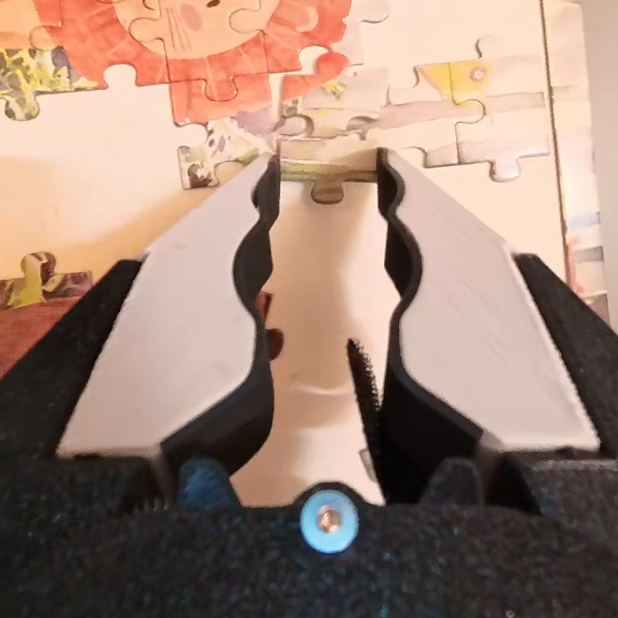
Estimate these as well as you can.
pixel (180, 344) depth from viewpoint:
3 inches
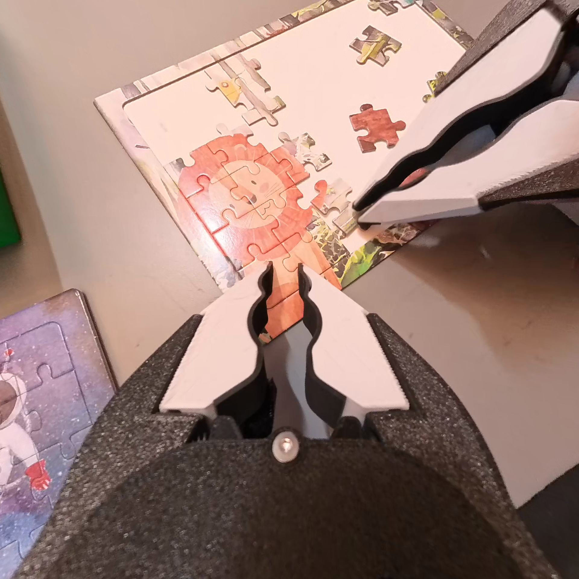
pixel (9, 328) depth from viewpoint:
5 inches
